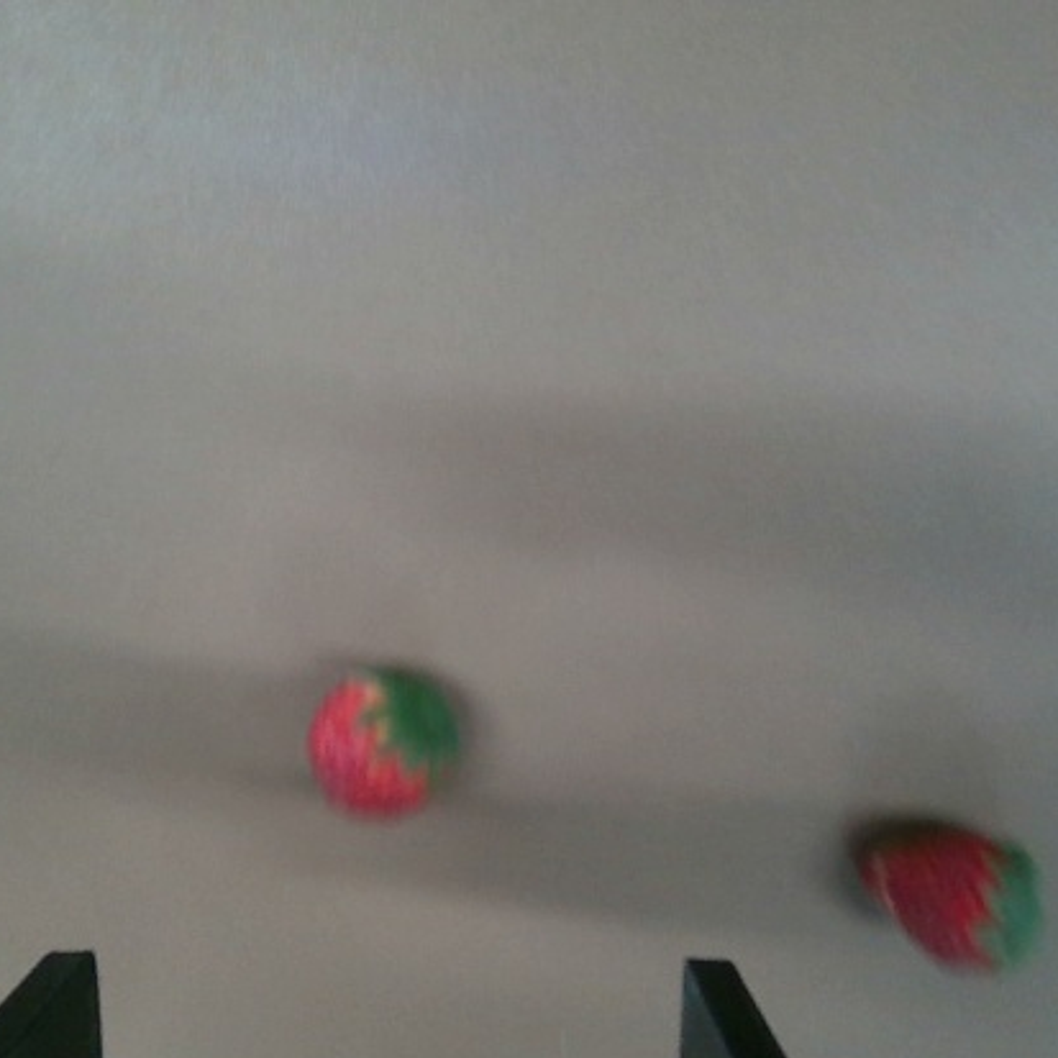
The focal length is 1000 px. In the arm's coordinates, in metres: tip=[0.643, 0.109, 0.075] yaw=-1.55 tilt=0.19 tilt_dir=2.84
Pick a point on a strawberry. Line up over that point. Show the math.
Strawberry: at (388, 728)
Where the gripper would land: (428, 814)
Error right in the image ≈ -0.008 m
Error up in the image ≈ 0.021 m
Image right, in the arm's axes = (cos(yaw), sin(yaw)) = (cos(-1.55), sin(-1.55)) = (0.021, -1.000)
Image up, in the arm's axes = (-sin(yaw), cos(yaw)) = (1.000, 0.021)
Move = error right × image right + error up × image up = -0.008 × (0.021, -1.000) + 0.021 × (1.000, 0.021) = (0.021, 0.008) m
Target = tip + move = (0.643, 0.109) + (0.021, 0.008) = (0.664, 0.117) m
Distance to move = √(0.021² + 0.008²) = 0.022 m
Lined up before moving (within 0.02 m)? 0.022 ≥ 0.02, so no
